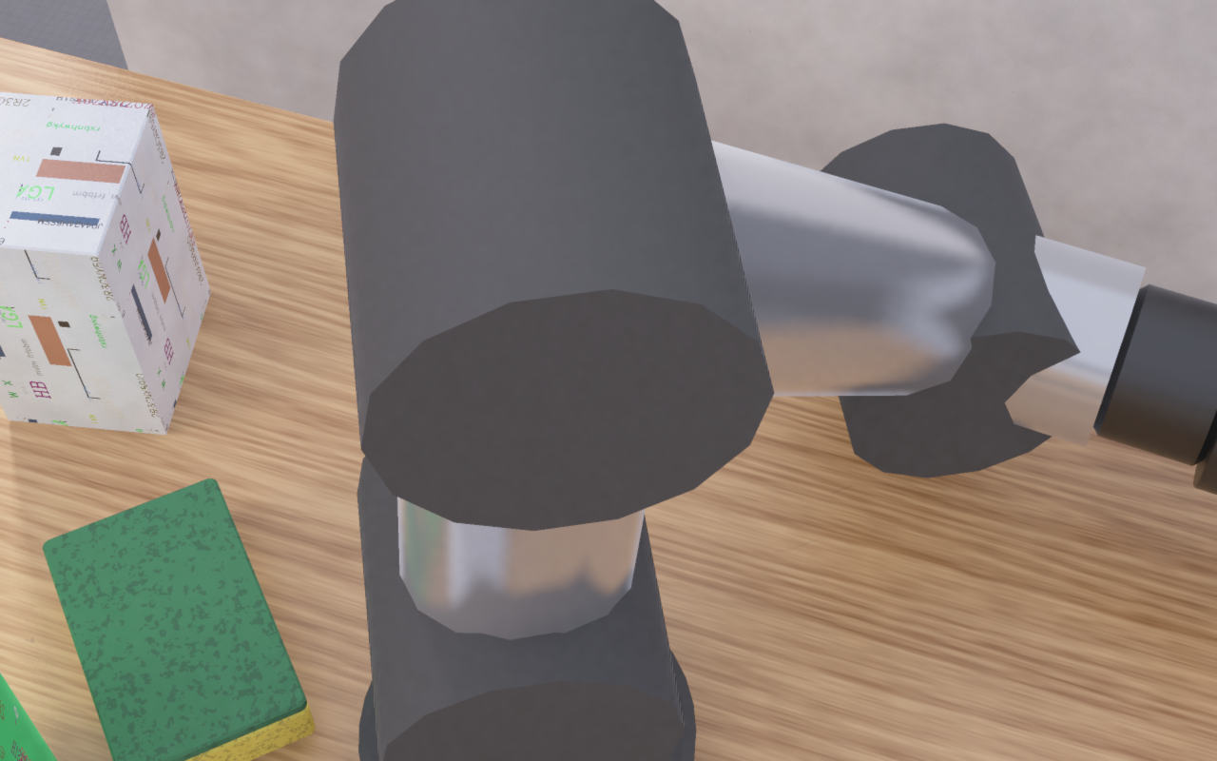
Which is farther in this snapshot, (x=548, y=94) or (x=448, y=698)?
(x=448, y=698)

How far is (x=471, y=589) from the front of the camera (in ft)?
1.623

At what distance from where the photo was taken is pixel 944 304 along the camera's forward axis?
0.586 metres

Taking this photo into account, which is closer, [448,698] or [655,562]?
[448,698]

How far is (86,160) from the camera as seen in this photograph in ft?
2.248

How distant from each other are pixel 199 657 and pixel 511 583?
0.225 meters

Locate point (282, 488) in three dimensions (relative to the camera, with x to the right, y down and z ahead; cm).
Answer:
(-13.5, 4.5, 74.1)

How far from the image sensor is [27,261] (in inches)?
26.24

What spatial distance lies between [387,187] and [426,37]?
3.9 centimetres

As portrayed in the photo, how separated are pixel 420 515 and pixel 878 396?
22.1cm

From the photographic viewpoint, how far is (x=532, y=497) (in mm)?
423

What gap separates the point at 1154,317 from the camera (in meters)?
0.644

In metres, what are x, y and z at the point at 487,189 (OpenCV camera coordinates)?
(-0.026, -0.040, 0.379)

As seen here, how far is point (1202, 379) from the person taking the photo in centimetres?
63.5

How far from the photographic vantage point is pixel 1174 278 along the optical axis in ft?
3.566

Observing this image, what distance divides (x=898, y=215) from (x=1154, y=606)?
0.233m

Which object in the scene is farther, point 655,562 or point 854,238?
point 655,562
